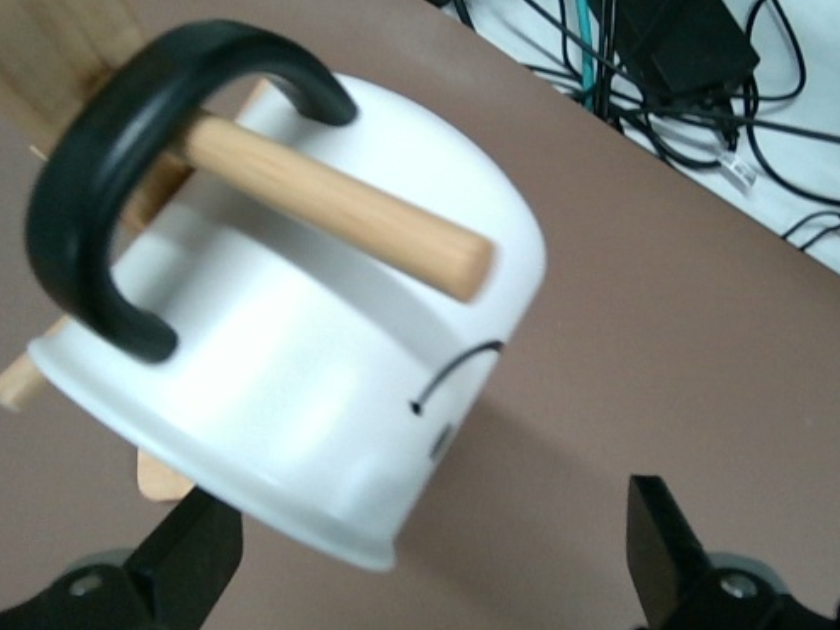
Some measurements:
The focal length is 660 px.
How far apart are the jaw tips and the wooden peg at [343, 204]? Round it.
4 in
